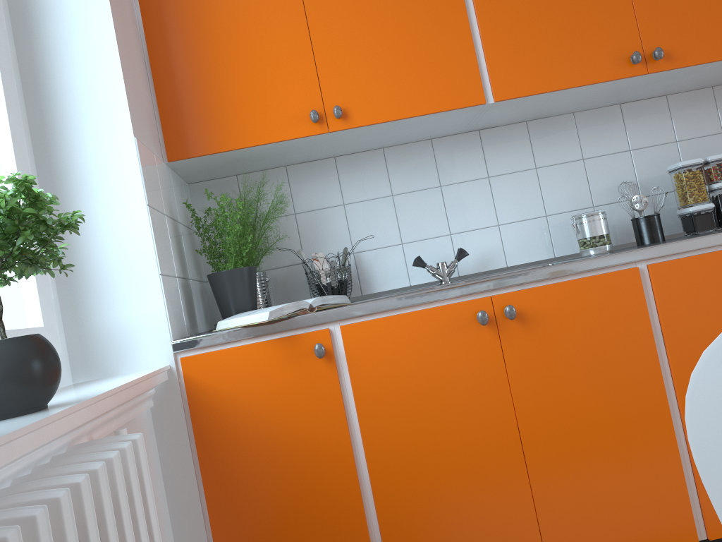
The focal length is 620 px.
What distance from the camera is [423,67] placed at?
2.02 meters

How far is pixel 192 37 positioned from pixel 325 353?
1.11 m

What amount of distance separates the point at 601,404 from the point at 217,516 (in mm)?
1049

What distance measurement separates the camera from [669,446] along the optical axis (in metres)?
1.66

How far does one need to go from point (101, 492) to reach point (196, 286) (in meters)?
1.25

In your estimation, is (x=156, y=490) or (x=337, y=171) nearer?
(x=156, y=490)

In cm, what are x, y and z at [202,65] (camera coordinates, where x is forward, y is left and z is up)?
(199, 45, 63)

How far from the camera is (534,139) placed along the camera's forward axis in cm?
239

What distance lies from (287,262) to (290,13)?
86cm

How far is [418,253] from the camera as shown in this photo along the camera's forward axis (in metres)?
2.35

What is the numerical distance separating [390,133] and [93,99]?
3.18 feet

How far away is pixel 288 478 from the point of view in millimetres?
1621

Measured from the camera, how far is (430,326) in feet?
5.44

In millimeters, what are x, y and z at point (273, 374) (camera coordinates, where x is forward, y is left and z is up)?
(1636, 179, -289)

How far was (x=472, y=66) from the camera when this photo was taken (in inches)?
79.7

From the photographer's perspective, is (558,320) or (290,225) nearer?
(558,320)

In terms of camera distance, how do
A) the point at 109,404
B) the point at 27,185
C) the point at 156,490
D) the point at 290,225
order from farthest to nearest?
the point at 290,225 > the point at 156,490 > the point at 109,404 > the point at 27,185

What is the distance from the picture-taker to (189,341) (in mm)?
1633

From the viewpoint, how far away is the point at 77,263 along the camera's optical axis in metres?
1.63

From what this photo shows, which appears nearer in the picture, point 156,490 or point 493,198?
point 156,490

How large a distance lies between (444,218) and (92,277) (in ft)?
4.21

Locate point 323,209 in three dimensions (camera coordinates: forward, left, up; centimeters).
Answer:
(234, 7, 20)

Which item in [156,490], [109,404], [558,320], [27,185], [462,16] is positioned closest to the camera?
[27,185]
